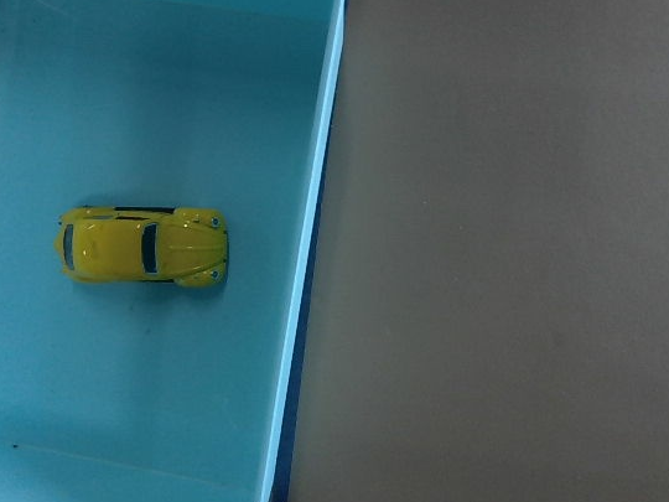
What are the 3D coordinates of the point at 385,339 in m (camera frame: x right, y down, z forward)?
(0.033, 0.056, 0.366)

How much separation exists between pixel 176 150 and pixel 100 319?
0.122 metres

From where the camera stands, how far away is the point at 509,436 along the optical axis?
0.365m

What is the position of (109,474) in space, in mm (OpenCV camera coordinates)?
(-148, 147, 380)

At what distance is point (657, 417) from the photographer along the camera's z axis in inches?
14.02

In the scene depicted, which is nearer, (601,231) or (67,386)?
(601,231)

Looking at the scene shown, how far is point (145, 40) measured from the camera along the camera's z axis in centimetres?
35.9

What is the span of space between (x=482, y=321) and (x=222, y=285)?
0.547 ft

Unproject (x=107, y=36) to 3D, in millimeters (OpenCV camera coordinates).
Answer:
(-144, -136, 361)

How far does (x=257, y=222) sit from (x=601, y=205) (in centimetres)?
21.2

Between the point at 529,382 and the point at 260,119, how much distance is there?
236mm

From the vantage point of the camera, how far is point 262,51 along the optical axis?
35.3 cm

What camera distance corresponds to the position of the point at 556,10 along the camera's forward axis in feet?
1.110

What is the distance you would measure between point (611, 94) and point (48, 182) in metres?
0.356

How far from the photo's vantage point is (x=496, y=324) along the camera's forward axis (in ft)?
1.179

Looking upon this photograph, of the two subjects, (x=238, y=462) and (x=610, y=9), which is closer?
(x=610, y=9)

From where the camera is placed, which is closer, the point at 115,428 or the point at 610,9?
the point at 610,9

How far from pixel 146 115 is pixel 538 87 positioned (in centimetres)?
24.3

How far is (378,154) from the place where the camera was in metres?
0.356

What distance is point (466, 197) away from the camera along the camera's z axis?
35.4 cm

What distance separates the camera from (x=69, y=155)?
1.213 ft
